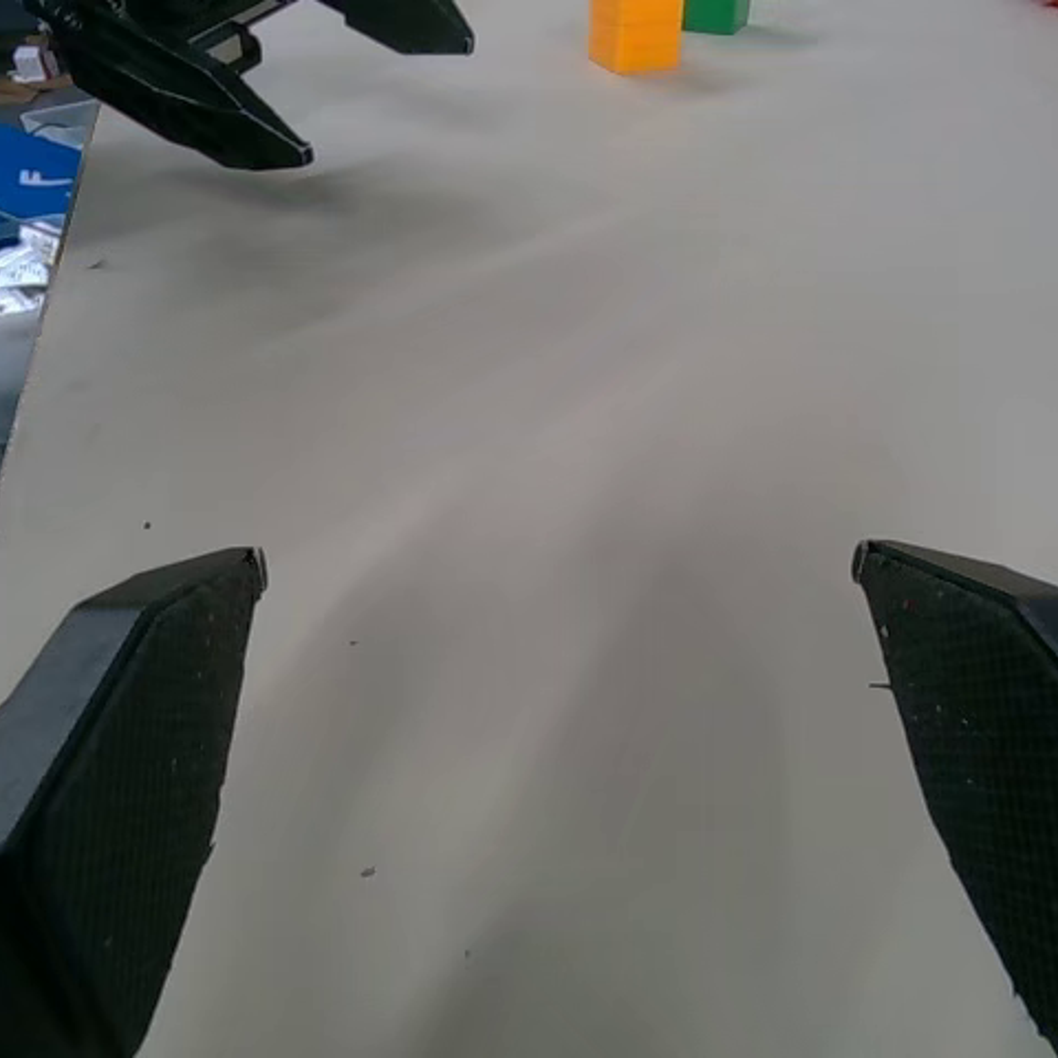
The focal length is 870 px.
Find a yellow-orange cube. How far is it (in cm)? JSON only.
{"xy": [635, 34], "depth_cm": 37.2}
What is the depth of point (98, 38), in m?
0.240
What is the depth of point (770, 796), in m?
0.117
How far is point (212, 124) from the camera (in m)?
0.245
